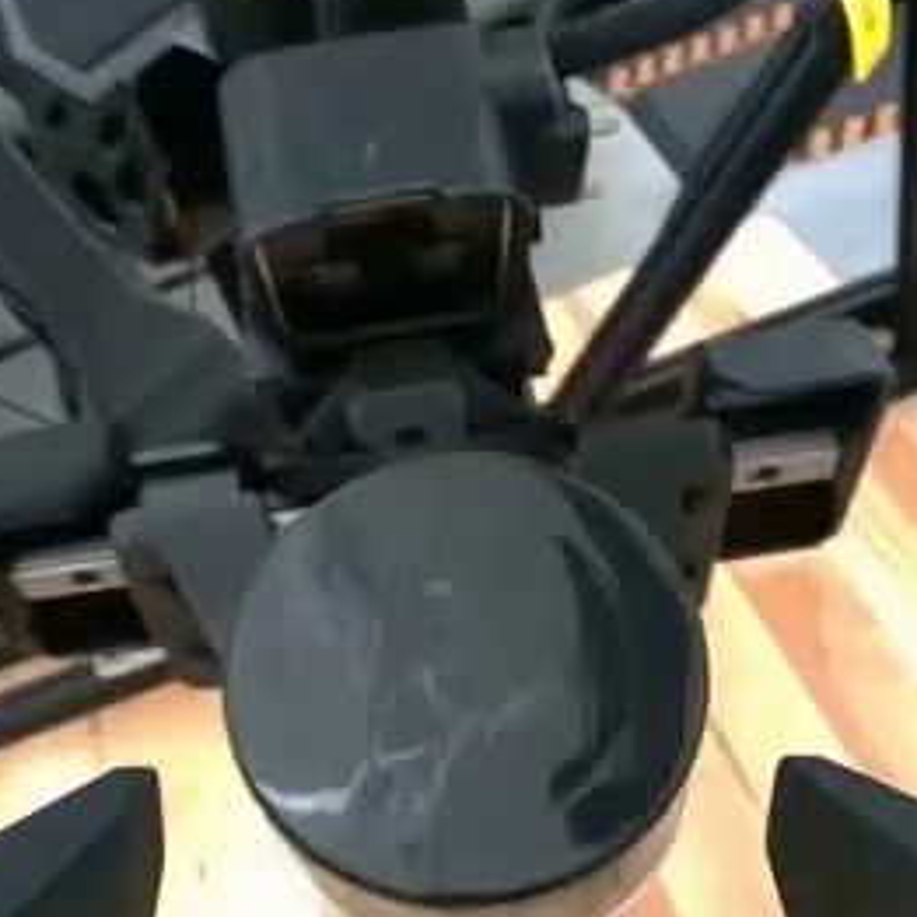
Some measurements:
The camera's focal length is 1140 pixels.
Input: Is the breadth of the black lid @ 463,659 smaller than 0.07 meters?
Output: yes
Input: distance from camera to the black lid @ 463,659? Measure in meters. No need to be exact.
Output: 0.11
